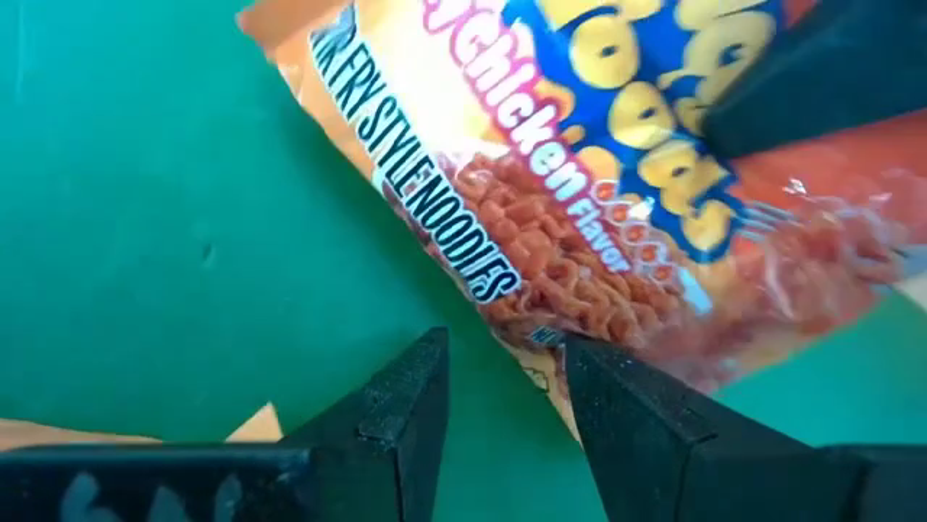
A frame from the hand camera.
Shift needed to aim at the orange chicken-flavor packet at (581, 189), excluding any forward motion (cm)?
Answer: 1.2 centimeters right, then 3.8 centimeters up
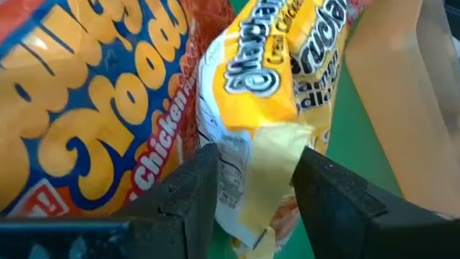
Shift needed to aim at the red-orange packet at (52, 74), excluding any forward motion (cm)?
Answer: 5.0 centimeters left, then 3.9 centimeters up
